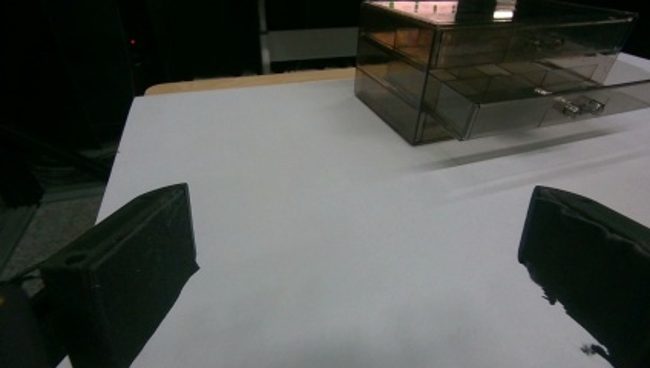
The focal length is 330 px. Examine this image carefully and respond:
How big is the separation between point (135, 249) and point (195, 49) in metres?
1.74

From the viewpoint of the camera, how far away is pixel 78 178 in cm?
134.0

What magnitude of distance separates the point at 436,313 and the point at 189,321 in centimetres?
12.9

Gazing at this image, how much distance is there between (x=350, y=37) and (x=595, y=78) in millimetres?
1618

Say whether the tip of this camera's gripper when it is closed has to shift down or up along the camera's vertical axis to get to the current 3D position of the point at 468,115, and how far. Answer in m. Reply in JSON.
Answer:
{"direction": "up", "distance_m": 0.059}

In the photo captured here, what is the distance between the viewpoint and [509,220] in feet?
0.77

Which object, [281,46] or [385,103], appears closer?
[385,103]

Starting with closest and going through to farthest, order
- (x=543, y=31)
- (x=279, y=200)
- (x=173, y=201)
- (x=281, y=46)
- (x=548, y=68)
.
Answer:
(x=173, y=201), (x=279, y=200), (x=543, y=31), (x=548, y=68), (x=281, y=46)

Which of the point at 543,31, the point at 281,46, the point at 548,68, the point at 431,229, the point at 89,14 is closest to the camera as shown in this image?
the point at 431,229

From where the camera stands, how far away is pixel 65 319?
55 millimetres

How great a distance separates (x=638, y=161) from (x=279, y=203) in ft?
1.07

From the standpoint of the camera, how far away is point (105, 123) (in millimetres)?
1280

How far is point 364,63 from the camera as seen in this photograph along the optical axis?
0.37m

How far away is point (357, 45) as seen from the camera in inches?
14.58

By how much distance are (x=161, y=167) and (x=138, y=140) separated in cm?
5.9

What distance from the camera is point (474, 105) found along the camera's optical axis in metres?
0.24

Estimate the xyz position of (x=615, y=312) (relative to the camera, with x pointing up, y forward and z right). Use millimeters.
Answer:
(-25, 64, 56)

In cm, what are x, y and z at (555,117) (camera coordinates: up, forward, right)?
(5.6, 27.4, 19.1)

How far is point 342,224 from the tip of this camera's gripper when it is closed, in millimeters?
117

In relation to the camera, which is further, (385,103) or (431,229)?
(385,103)

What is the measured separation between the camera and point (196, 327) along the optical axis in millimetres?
168

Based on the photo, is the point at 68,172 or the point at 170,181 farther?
the point at 68,172

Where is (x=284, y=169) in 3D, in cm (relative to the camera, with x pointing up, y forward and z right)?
(1.3, 28.0, -3.4)

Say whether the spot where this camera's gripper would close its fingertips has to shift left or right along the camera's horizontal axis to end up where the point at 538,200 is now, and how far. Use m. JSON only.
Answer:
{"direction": "right", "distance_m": 0.042}

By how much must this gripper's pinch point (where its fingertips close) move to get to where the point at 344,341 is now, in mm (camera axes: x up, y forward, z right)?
(-70, 50, 0)

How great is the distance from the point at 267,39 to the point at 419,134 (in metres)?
1.58

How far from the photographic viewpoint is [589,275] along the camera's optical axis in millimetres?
68
